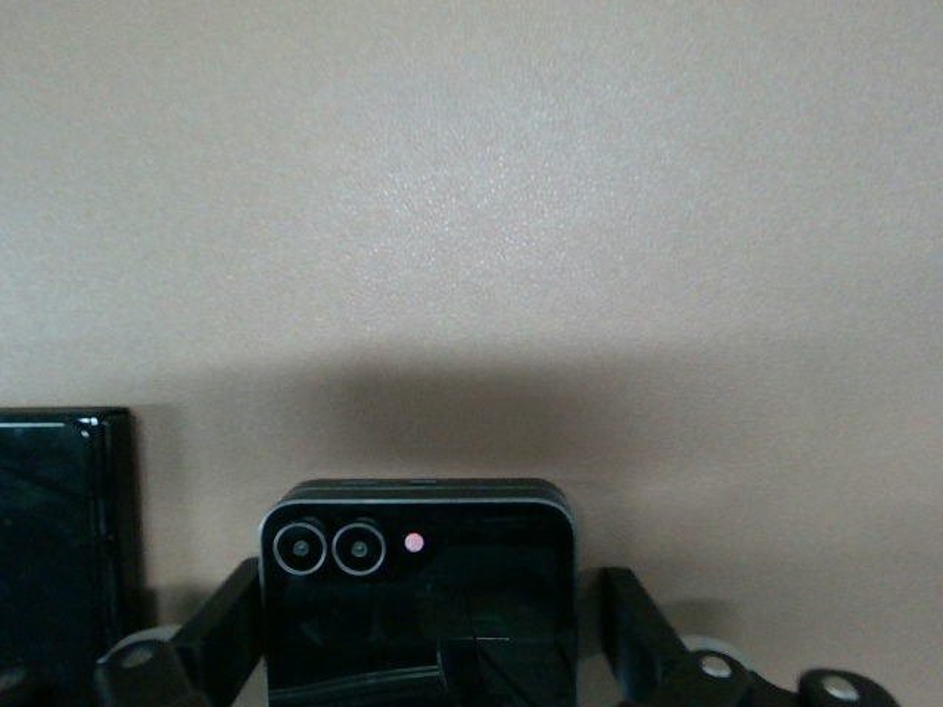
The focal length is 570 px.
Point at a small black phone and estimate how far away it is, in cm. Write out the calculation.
Pixel: (423, 592)
Endpoints: (263, 592), (573, 592)
Size in the image = 573 − 263 = 310 px
Real size ≈ 6.9 cm
Depth = focal length × real size ÷ size in the image = 570 × 6.9 ÷ 310 = 12.7 cm
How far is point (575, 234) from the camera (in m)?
0.133
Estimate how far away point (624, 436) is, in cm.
13.7
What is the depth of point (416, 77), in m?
0.131
